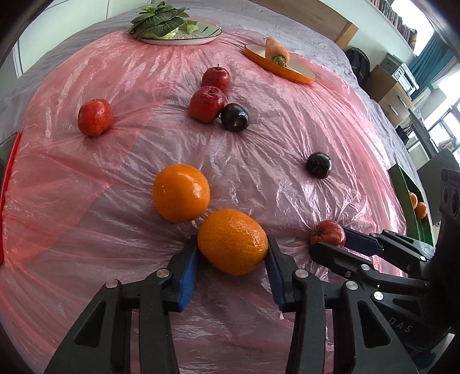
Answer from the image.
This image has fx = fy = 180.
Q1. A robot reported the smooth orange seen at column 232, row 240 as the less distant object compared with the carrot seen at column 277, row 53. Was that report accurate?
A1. yes

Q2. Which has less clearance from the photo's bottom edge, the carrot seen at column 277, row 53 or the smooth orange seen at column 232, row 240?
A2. the smooth orange

